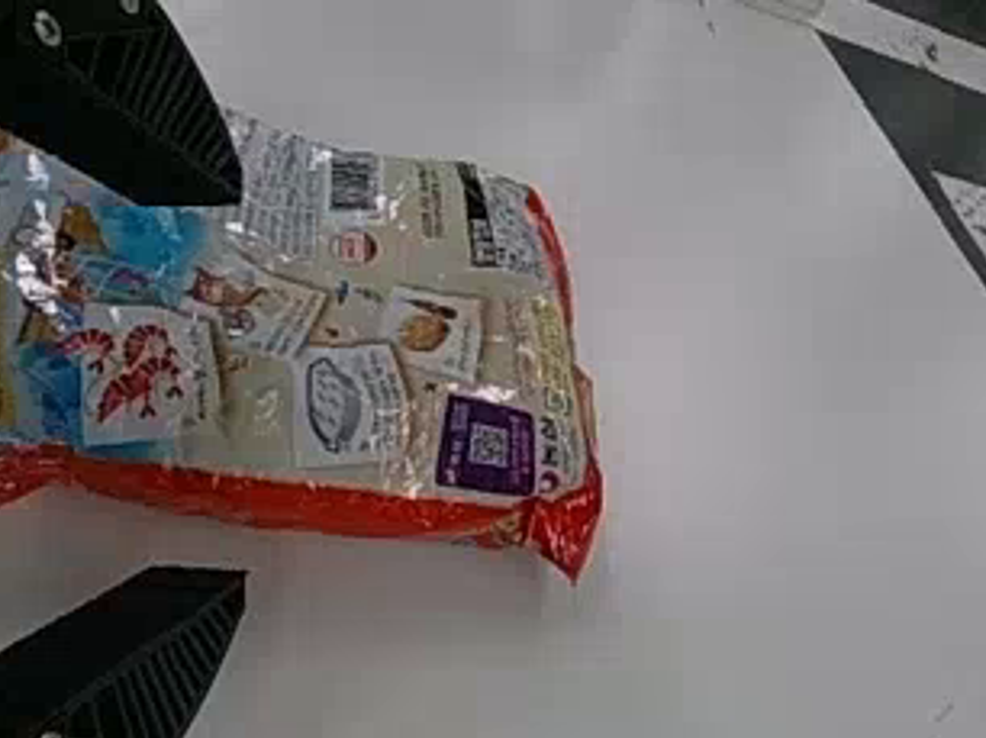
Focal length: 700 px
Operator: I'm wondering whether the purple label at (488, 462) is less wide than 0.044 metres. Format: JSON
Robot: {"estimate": true}
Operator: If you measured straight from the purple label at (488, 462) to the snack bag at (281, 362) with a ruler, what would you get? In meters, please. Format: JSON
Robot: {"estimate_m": 0.063}
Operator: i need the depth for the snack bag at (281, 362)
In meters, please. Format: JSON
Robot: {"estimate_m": 0.187}
